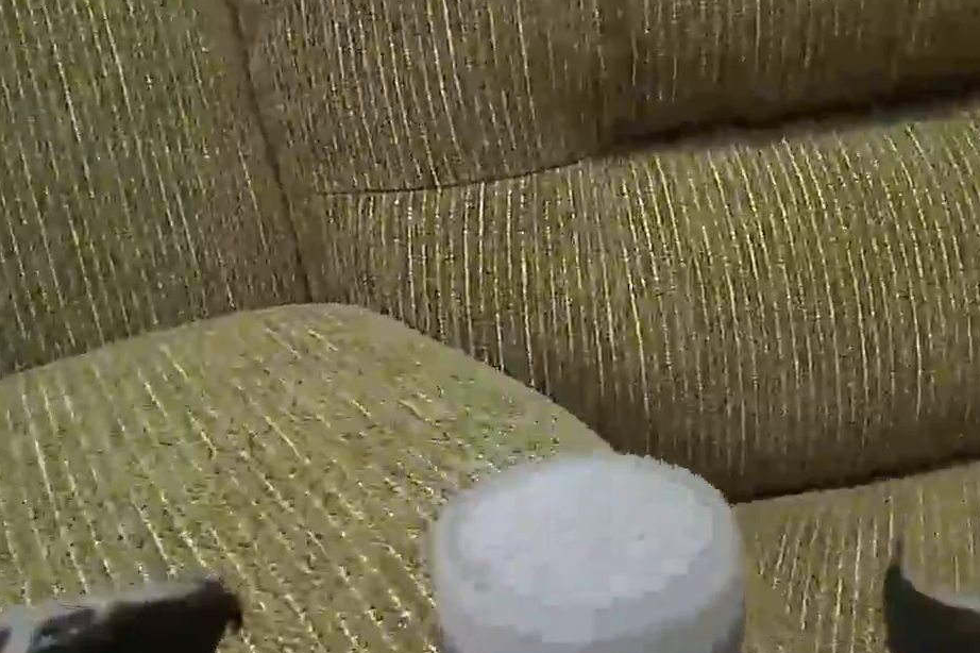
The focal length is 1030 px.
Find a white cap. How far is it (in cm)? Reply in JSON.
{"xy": [592, 573], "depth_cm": 8.7}
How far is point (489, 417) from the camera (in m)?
0.366
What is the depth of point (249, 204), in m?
0.608
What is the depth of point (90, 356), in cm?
46.2
